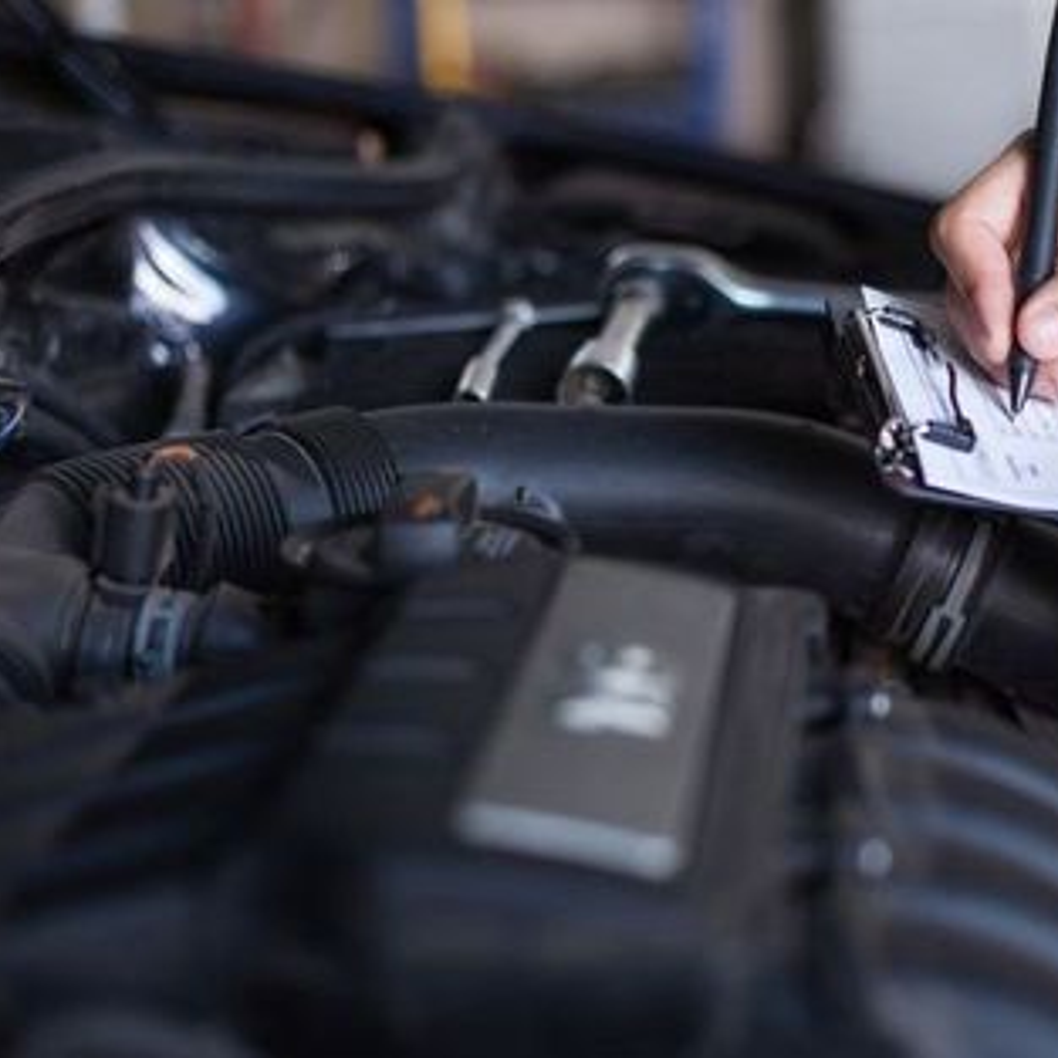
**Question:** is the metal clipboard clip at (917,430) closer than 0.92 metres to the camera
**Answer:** No.

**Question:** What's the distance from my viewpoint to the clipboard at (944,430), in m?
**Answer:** 1.239

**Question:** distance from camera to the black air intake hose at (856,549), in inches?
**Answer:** 49.2

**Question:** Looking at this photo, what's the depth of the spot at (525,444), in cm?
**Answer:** 124.8

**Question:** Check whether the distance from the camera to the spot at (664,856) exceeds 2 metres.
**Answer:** No.

